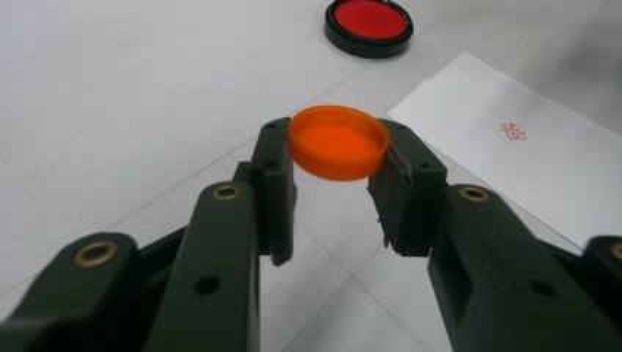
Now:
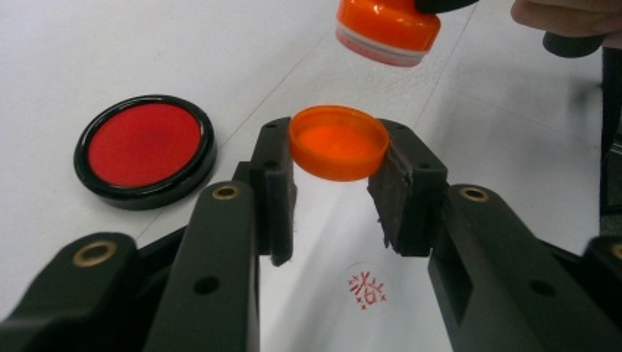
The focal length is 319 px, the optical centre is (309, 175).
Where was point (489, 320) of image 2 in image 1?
on the gripper
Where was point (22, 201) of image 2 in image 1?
[289, 36]
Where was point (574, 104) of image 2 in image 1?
out of view
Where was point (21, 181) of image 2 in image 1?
[286, 26]
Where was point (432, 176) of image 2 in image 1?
on the gripper
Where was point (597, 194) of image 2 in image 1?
out of view
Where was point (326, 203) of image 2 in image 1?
[485, 84]
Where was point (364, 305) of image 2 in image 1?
[512, 138]
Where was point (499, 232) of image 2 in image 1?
on the gripper
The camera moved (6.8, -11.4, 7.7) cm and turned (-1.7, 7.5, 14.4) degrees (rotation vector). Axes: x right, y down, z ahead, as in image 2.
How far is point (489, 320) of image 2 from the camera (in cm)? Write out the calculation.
Match in image 1: it moves with the camera, so can't triangulate
Depth by eye: about 5.2 cm
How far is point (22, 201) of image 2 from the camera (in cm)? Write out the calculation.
Match in image 1: (289, 36)
Lens distortion: small
Without the rotation = (289, 36) rotated by (1.7, -7.5, -14.4) degrees = (210, 36)
Disparity in x = 210 - 22 = 188 px
Pixels from centre = 210 - 309 = -99 px
Depth = (focal length * move right - pixels from centre * move ahead) / disparity = (319 * 6.8 - (-99) * 7.7) / 188 = (2169.2 - (-762.3)) / 188 = 2931.5 / 188 = 15.6 cm
